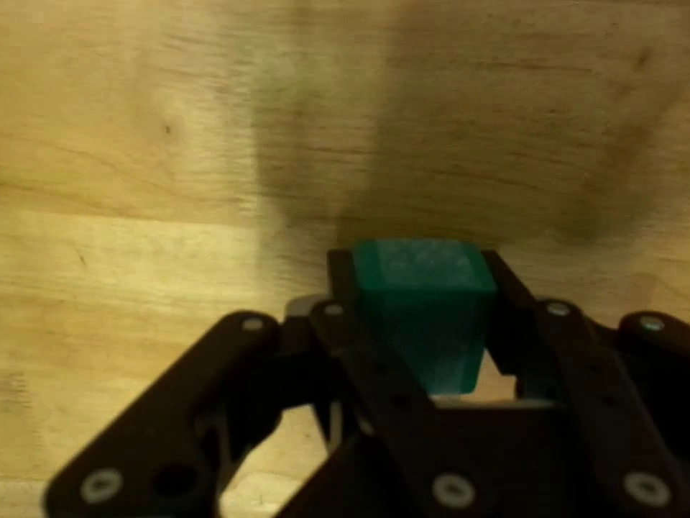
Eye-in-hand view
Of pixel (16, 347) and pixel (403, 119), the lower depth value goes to pixel (403, 119).
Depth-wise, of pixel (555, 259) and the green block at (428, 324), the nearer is the green block at (428, 324).
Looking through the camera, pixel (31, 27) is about 16 centimetres away.
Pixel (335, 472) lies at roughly 8 centimetres from the camera.
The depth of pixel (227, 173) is 17 centimetres.
